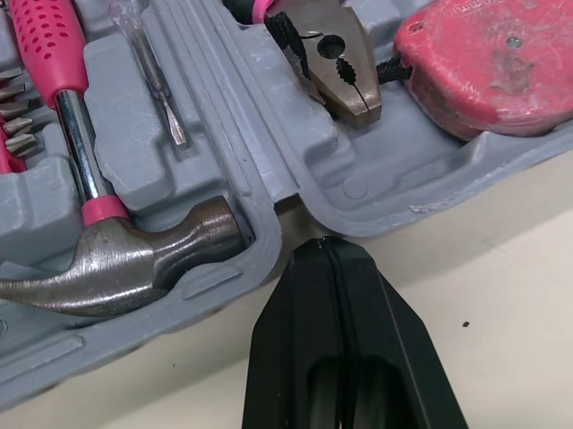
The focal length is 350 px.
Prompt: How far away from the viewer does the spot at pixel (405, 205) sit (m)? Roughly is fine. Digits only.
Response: 0.09

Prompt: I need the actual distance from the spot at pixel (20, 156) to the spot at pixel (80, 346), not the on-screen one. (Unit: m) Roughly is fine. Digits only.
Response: 0.07

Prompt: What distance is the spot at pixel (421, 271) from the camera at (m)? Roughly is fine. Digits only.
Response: 0.11

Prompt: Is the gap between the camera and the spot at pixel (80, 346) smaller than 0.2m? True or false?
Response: true

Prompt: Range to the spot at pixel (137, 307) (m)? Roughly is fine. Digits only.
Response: 0.09

